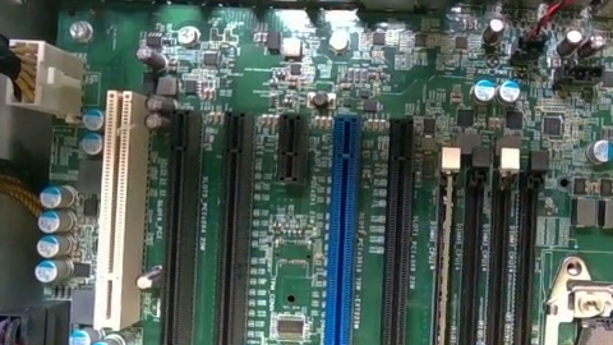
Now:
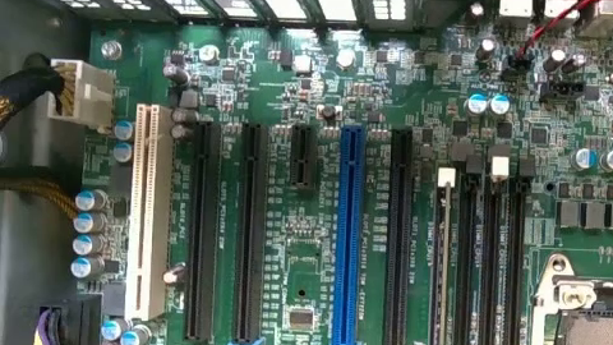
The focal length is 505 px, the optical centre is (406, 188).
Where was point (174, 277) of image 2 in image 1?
[149, 282]
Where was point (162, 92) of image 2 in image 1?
[138, 78]
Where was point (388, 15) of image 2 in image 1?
out of view
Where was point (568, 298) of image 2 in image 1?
[585, 305]
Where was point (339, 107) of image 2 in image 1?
[332, 95]
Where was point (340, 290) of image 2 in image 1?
[333, 296]
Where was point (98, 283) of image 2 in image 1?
[67, 288]
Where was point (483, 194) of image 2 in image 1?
[491, 191]
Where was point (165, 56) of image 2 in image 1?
[140, 39]
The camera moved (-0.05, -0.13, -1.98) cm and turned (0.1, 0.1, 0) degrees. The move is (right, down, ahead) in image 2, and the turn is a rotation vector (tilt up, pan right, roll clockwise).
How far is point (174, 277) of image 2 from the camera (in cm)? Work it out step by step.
Match in image 1: (149, 282)
Lens distortion: small
With the camera's turn undone = (149, 282) rotated by (-0.1, -0.1, 0) degrees = (148, 283)
Shift in x = 148 - 174 = -26 px
Pixels from centre = 148 - 406 = -258 px
Depth = (focal length × move right - pixels from centre × move ahead) / shift = (505 × (-0.05) - (-258) × (-1.98)) / (-26) = (-25.25 - 510.84) / (-26) = -536.09 / (-26) = 20.6 cm
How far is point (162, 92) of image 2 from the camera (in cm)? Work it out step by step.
Match in image 1: (138, 78)
Lens distortion: small
With the camera's turn undone = (138, 78) rotated by (-0.1, -0.1, 0) degrees = (137, 79)
Shift in x = 137 - 162 = -25 px
Pixels from centre = 137 - 406 = -269 px
Depth = (focal length × move right - pixels from centre × move ahead) / shift = (505 × (-0.05) - (-269) × (-1.98)) / (-25) = (-25.25 - 532.62) / (-25) = -557.87 / (-25) = 22.3 cm
